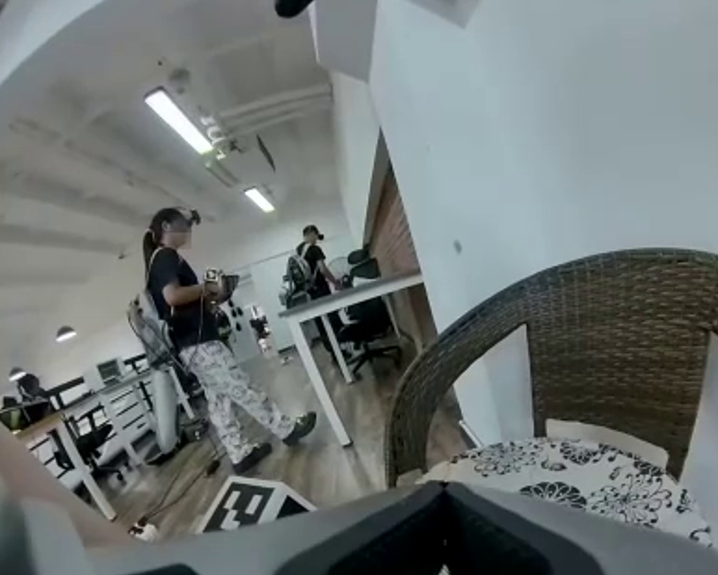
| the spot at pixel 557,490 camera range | 0.8 ft. |
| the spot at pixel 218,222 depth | 18.6 ft. |
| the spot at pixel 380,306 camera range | 9.0 ft. |
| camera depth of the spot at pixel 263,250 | 18.7 ft. |
